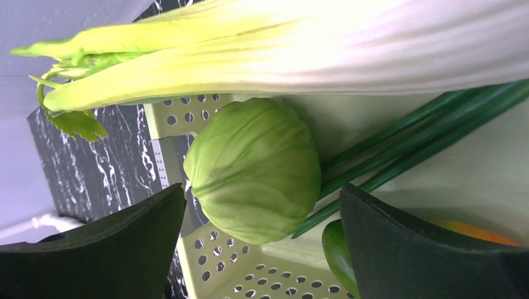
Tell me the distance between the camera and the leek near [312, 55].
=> 9.2 centimeters
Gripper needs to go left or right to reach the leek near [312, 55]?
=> Right
